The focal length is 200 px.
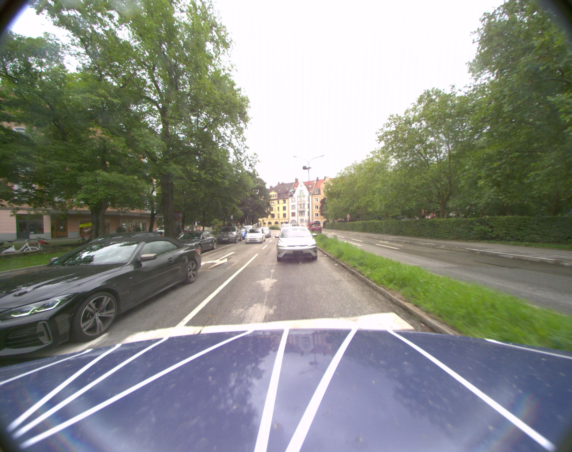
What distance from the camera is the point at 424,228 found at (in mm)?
19711

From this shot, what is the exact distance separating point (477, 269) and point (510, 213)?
49133 mm

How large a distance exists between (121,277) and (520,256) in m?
15.1

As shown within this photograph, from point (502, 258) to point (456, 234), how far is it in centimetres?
784

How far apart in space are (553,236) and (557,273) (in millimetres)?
7435

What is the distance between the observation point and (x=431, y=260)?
373 inches

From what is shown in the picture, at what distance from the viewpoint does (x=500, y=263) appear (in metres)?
8.72

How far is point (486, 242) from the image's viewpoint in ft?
46.9

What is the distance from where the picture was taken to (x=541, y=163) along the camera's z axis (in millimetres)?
11136

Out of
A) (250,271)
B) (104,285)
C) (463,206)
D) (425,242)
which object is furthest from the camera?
(463,206)

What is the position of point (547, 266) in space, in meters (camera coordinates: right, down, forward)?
(10.05, 1.47, 7.75)

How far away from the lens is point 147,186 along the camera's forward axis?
43.2 feet

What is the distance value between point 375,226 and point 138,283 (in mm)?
31295

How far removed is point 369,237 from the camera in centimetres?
2477

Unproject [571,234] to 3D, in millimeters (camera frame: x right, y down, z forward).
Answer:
(15220, 362, 10756)

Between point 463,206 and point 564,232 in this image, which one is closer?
point 564,232

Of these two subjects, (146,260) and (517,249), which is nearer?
(146,260)

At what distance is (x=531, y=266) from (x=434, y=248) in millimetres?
5592

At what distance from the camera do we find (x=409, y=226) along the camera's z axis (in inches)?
867

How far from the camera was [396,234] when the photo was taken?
2461 centimetres

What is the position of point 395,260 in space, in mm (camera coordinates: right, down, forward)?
(5146, 1506, 9511)

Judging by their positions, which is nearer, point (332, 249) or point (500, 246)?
point (332, 249)

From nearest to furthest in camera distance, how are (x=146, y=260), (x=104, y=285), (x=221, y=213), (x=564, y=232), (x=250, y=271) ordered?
(x=104, y=285), (x=146, y=260), (x=250, y=271), (x=564, y=232), (x=221, y=213)
